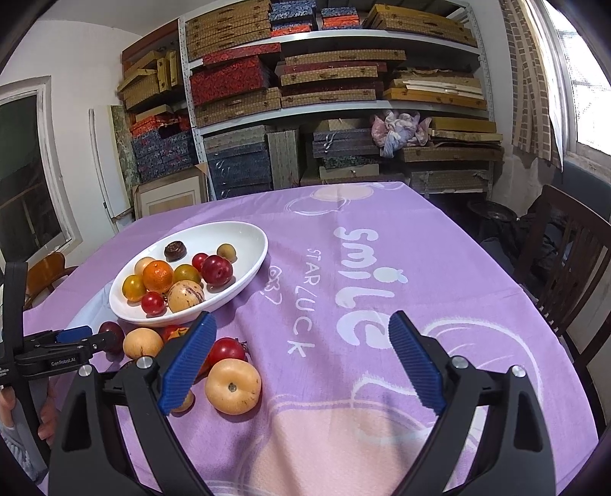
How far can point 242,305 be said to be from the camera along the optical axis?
259mm

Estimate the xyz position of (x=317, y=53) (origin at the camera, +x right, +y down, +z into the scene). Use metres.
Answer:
(0.074, -1.143, 1.025)

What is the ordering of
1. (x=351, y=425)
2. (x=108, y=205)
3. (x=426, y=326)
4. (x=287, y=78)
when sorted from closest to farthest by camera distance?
1. (x=351, y=425)
2. (x=426, y=326)
3. (x=287, y=78)
4. (x=108, y=205)

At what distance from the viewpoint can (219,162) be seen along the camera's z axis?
134.5 cm

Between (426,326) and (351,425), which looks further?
(426,326)

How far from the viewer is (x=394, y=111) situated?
1.137 m

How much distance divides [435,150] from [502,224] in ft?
1.787

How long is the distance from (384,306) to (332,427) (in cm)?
13.9

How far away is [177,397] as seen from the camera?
0.202 feet

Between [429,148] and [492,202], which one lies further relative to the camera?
[492,202]

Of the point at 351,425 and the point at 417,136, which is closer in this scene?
the point at 351,425

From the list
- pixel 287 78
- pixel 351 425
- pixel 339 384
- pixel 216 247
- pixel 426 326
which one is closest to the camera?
pixel 351 425

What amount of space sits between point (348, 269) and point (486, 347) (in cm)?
19.6

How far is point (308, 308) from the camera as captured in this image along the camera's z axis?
0.240m

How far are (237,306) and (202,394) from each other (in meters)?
0.114

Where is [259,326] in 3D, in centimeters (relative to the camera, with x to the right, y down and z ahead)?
(-4.6, 7.9, 22.5)

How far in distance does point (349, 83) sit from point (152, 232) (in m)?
1.231

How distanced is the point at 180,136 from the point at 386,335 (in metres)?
1.664

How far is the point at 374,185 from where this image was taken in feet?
2.083

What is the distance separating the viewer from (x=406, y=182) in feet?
4.164

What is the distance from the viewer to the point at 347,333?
21.0 cm

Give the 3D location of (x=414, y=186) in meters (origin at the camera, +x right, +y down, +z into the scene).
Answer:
(0.621, -0.351, 1.209)

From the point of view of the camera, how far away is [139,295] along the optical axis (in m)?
0.264
